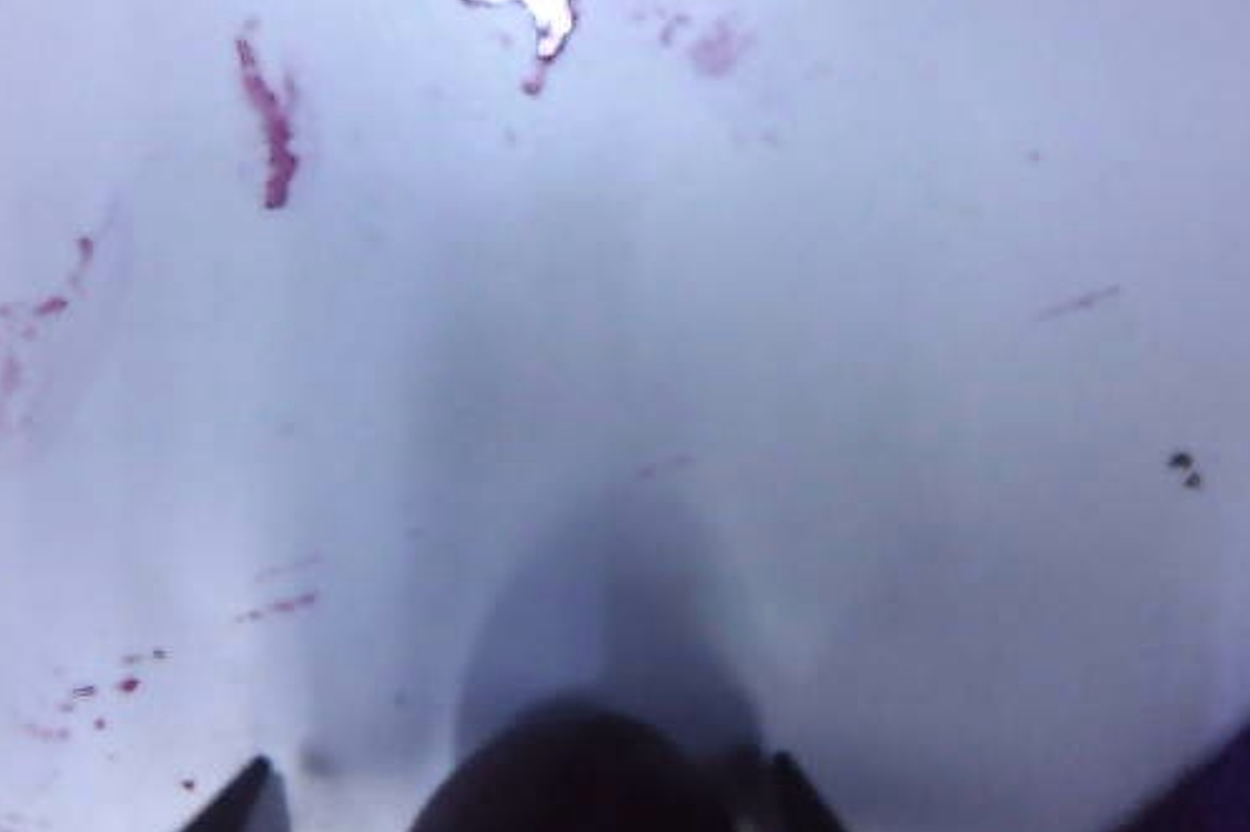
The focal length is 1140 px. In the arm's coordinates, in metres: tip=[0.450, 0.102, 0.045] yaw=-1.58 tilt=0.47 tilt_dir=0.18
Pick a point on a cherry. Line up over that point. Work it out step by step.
Cherry: pixel (569, 825)
Where the gripper would land: (523, 763)
Error right in the picture ≈ 0.005 m
Error up in the picture ≈ -0.001 m
Picture right, in the arm's axes = (cos(yaw), sin(yaw)) = (cos(-1.58), sin(-1.58)) = (-0.009, -1.000)
Picture up, in the arm's axes = (-sin(yaw), cos(yaw)) = (1.000, -0.009)
Move = error right · picture right + error up · picture up = 0.005 · (-0.009, -1.000) + (-0.001) · (1.000, -0.009) = (-0.001, -0.005) m
Target = tip + move = (0.450, 0.102) + (-0.001, -0.005) = (0.449, 0.097) m
Distance to move = √((-0.001)² + (-0.005)²) = 0.005 m
Already lined up (within 0.02 m)? 0.005 < 0.02, so yes
